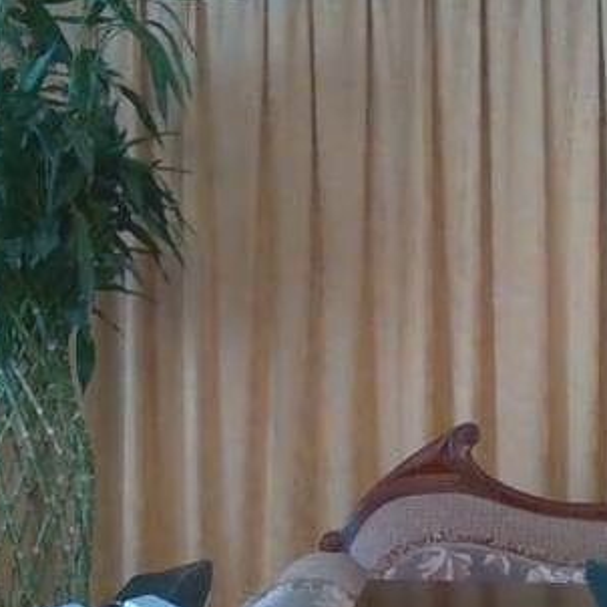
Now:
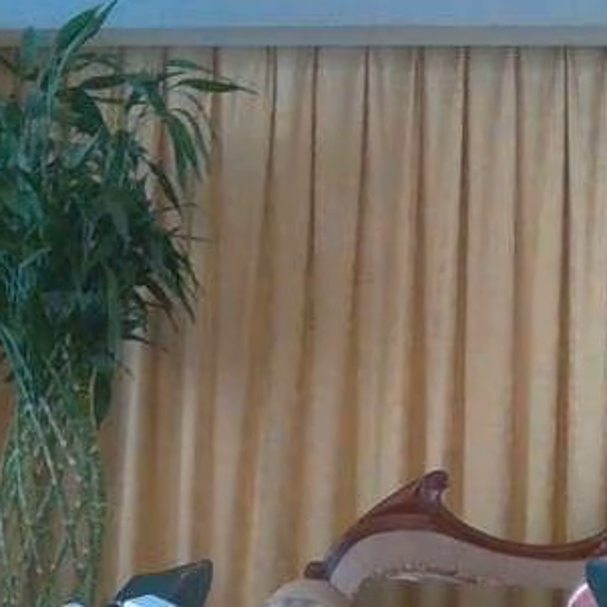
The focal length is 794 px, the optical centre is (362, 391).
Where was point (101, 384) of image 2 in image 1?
[81, 343]
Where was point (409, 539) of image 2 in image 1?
[437, 503]
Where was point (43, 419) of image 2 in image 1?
[15, 384]
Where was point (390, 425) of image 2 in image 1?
[413, 373]
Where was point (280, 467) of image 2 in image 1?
[293, 425]
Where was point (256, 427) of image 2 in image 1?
[264, 382]
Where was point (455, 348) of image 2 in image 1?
[481, 284]
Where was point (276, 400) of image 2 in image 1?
[285, 352]
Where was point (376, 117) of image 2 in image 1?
[382, 25]
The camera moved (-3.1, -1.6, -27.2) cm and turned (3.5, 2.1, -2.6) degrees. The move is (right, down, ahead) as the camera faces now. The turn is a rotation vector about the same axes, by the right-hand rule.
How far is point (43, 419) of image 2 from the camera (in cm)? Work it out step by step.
Same point in image 1: (15, 384)
Lens distortion: small
With the camera's turn undone = (15, 384) rotated by (-3.5, -2.1, 2.6) degrees = (-21, 416)
Shift in x = -21 - 43 = -64 px
Pixels from centre = -21 - 362 = -383 px
Depth = (focal length * move right - pixels from centre * move ahead) / shift = (794 * (-3.1) - (-383) * (-27.2)) / (-64) = (-2461.4 - 10417.6) / (-64) = -12879 / (-64) = 201.2 cm
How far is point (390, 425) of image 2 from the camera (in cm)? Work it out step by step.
Same point in image 1: (413, 373)
Lens distortion: small
With the camera's turn undone = (413, 373) rotated by (-3.5, -2.1, 2.6) degrees = (384, 423)
Shift in x = 384 - 390 = -6 px, too small to triangulate
Depth by eye ~ 265.9 cm
